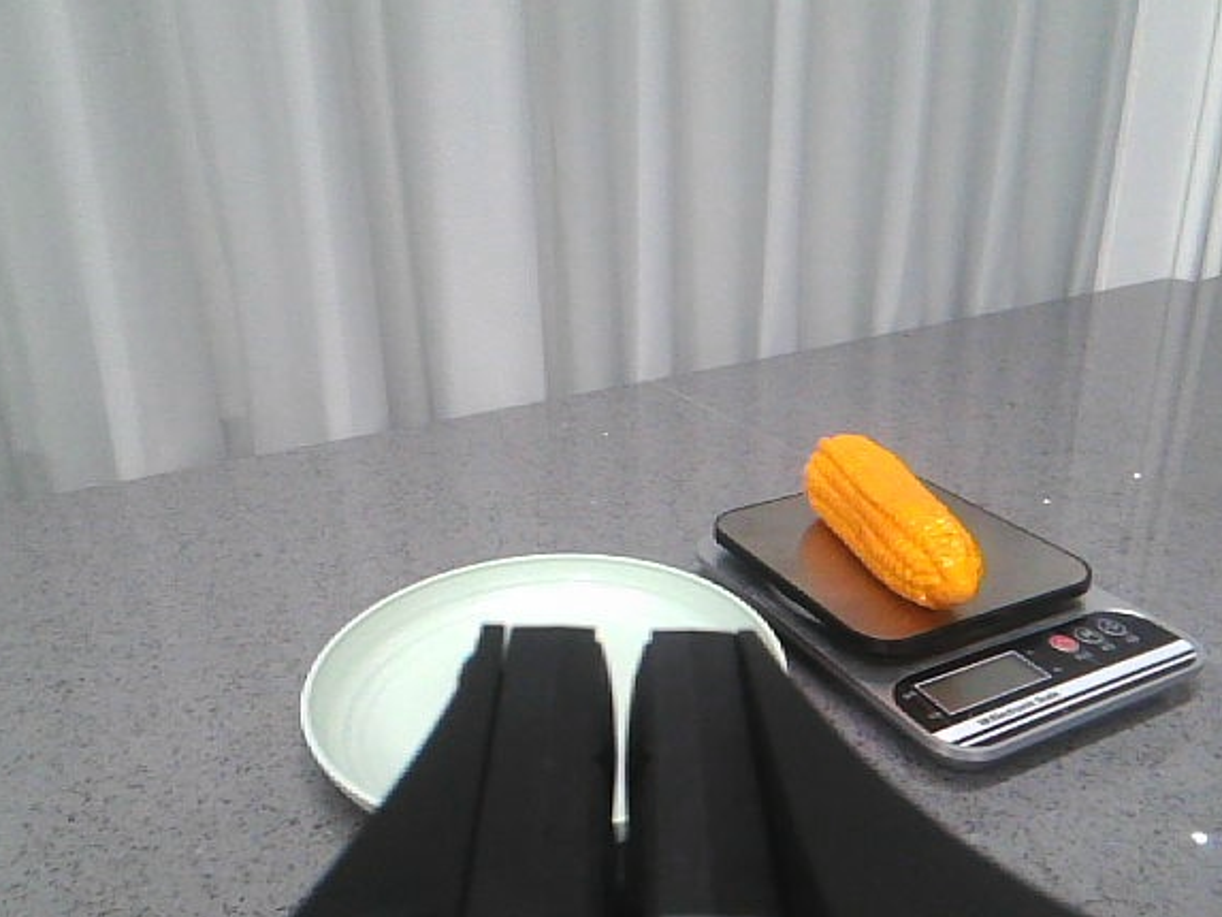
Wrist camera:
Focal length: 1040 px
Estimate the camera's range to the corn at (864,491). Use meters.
Approx. 0.480 m.
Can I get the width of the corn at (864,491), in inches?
Approx. 1.6 in.
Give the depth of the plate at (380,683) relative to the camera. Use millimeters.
Approx. 458 mm.
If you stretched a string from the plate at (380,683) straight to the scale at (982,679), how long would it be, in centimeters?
Approx. 25.4 cm.
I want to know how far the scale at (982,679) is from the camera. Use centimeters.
Approx. 42.8 cm.
